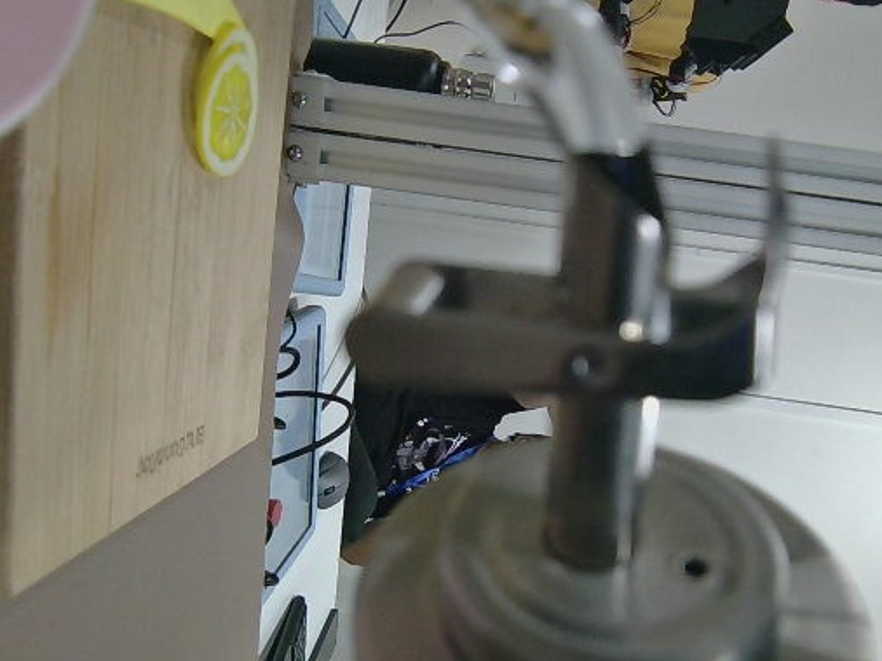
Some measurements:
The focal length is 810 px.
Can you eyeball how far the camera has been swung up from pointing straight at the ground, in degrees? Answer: 82
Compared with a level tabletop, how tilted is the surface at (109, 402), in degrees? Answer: 1
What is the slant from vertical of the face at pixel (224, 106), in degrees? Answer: 82
